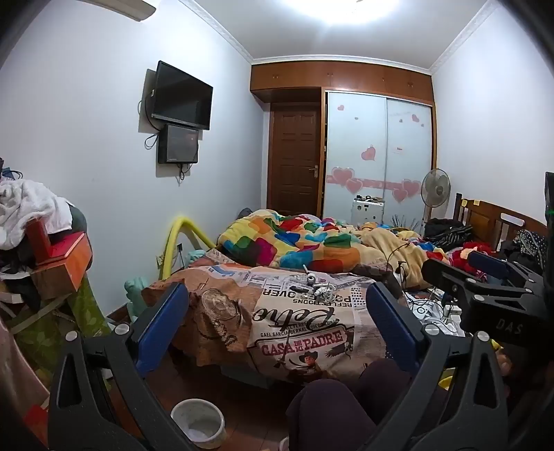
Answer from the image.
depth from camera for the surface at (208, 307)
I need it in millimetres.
621 mm, roughly.
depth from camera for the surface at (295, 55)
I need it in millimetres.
2191 mm, roughly.
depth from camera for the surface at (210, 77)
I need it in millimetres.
1631 mm, roughly.
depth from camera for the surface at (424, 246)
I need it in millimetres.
1039 mm, roughly.
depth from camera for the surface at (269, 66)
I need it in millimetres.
2349 mm, roughly.
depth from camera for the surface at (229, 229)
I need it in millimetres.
1302 mm, roughly.
